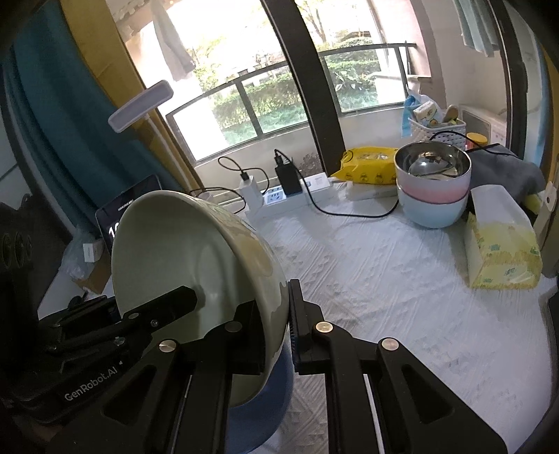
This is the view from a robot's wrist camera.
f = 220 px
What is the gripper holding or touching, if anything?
A whitish bowl
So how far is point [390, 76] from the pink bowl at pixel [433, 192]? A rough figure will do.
2.05 meters
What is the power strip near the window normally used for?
It is used to plug several electrical devices into one outlet.
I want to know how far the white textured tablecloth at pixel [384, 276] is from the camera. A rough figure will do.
0.25 meters
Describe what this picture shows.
A black gripper holds a whitish bowl above a white-covered table, with stacked bowls, a yellow packet, a power strip and a tissue pack near a bright window.
